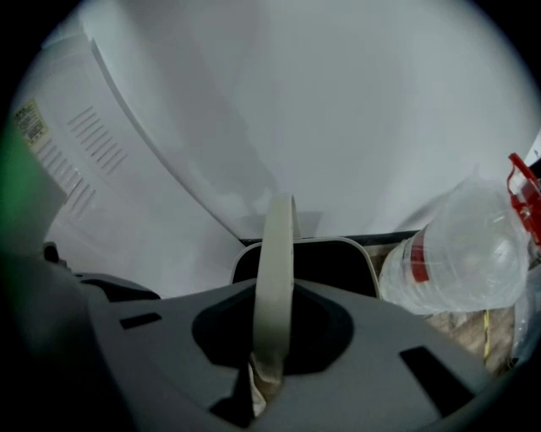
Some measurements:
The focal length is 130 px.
Which is the far one, the point at <216, 113> or the point at <243, 163>? The point at <243, 163>
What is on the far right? A clear plastic bottle
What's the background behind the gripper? A plain whitish wall or panel
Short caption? Gripper around a pale upright bar
Let me know how far beyond the point at <155, 228> the point at <353, 195> sits along the viewing direction. Give it in centimeters. 5.4 cm
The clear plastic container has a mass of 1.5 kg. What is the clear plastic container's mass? The clear plastic container's mass is 1.5 kg.
Can you tell if the handle at <276, 252> is more than 20 cm away from the camera? No
